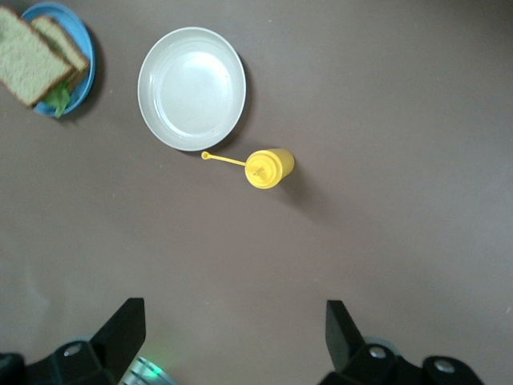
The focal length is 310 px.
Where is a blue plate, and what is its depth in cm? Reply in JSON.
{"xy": [62, 15], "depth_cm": 57.3}
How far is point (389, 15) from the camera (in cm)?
44.2
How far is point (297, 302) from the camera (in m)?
0.539
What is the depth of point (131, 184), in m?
0.598
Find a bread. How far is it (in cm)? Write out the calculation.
Pixel: (58, 38)
Opposite edges: (45, 15), (81, 80)
Size in the image = sqrt((81 - 45)^2 + (80 - 15)^2) = 74 px
Physical size: about 13.4 cm
Distance from the camera = focal length * physical size / size in the image = 310 * 13.4 / 74 = 56.1 cm
